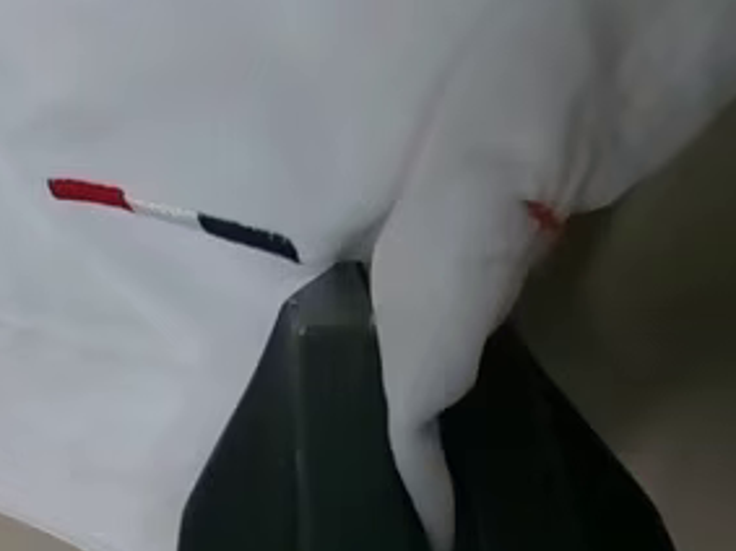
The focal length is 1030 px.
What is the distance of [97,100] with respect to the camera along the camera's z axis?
0.374ft

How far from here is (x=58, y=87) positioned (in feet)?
0.386

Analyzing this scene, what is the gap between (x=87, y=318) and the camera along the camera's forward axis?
12.7 centimetres

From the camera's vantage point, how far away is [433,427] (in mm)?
66

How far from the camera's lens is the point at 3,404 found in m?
0.140

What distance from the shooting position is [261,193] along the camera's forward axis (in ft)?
0.336

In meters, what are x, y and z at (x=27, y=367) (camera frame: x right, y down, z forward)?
(-0.047, 0.013, 0.136)

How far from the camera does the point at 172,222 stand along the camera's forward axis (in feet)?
0.366

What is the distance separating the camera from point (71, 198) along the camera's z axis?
121 millimetres

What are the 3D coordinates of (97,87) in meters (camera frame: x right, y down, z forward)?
(-0.031, -0.021, 0.114)

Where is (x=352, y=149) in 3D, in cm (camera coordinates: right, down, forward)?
(-0.2, -1.2, 9.3)

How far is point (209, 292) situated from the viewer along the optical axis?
0.112 m
